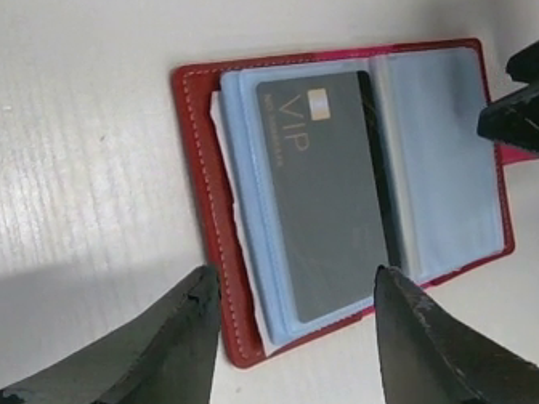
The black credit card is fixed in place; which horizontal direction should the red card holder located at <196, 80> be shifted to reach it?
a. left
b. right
b. right

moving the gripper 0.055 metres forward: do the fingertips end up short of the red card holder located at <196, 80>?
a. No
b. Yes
b. Yes

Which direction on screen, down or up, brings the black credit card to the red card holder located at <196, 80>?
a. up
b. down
a. up

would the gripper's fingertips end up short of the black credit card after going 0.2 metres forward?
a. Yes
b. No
b. No

